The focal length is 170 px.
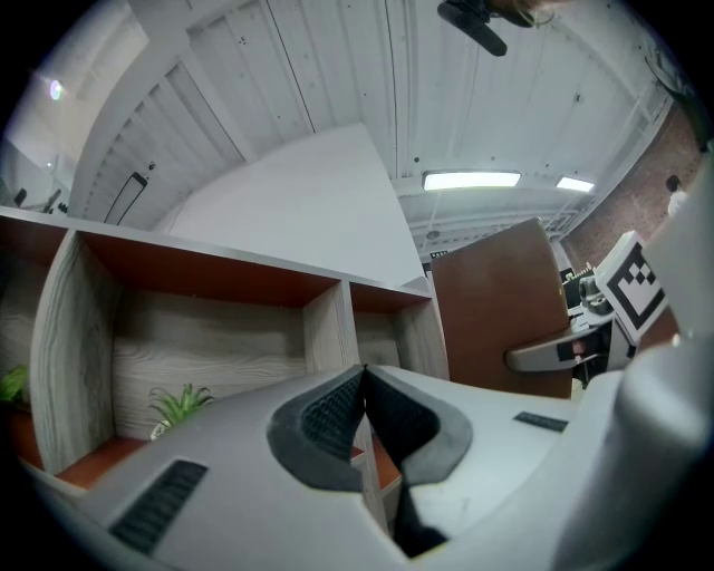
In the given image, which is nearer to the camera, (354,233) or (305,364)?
(305,364)

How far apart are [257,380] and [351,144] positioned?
51.31 inches

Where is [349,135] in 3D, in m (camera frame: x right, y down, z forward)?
(-0.072, -1.093, 1.004)

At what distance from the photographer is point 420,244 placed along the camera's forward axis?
113.37 inches

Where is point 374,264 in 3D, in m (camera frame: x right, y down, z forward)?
(0.051, -0.063, 0.569)

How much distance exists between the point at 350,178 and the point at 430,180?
36.01 inches

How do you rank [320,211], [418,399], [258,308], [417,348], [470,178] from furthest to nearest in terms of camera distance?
[470,178]
[320,211]
[417,348]
[258,308]
[418,399]

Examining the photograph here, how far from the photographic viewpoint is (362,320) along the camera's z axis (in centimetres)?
38.3

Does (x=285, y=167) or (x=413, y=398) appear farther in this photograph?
(x=285, y=167)

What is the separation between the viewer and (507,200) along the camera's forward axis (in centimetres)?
198.1

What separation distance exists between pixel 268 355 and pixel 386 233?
541 mm

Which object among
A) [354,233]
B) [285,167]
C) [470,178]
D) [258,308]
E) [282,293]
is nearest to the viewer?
[282,293]

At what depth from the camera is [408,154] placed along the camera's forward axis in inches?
56.25

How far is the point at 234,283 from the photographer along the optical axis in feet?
0.570

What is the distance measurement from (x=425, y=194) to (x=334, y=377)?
2.351 metres

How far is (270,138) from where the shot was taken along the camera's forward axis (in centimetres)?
108.5

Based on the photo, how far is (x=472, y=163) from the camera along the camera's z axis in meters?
1.485

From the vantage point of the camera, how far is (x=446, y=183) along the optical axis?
1305mm

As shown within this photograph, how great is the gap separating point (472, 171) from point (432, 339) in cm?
167.6

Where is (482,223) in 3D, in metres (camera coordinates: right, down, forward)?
(2.021, -0.984, 2.321)

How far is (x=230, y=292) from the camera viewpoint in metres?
0.193

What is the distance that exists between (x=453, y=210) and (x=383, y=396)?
276.7 cm

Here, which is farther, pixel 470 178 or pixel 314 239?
pixel 470 178
